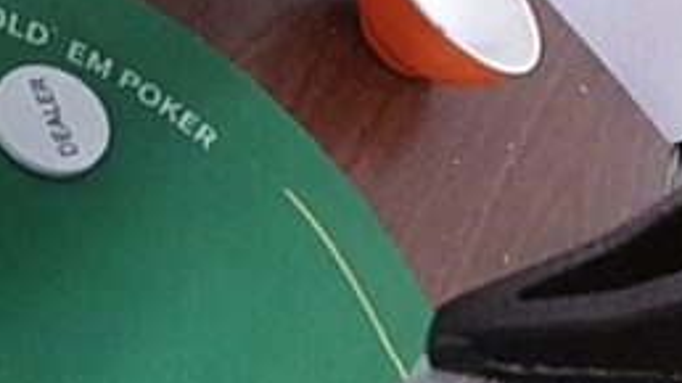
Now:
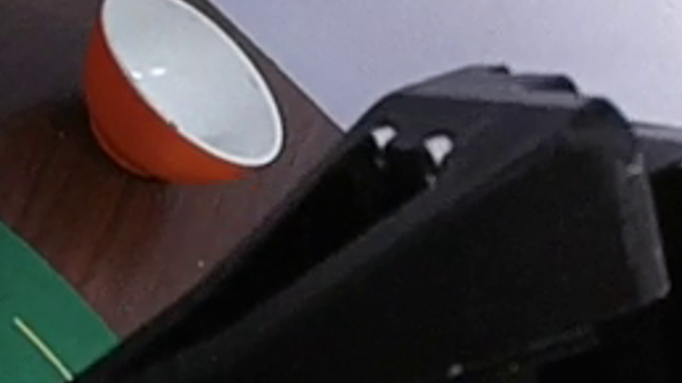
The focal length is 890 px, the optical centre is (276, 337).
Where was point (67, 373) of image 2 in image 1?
[329, 244]
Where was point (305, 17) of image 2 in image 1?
out of view
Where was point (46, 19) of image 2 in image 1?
out of view
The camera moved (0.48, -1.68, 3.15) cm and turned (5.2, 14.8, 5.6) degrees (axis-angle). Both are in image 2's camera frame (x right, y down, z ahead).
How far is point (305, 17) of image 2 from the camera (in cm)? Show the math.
Match in image 1: out of view, so can't triangulate
Estimated depth ~ 67.2 cm
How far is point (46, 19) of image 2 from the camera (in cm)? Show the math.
Match in image 1: out of view, so can't triangulate
Estimated depth ~ 45.7 cm
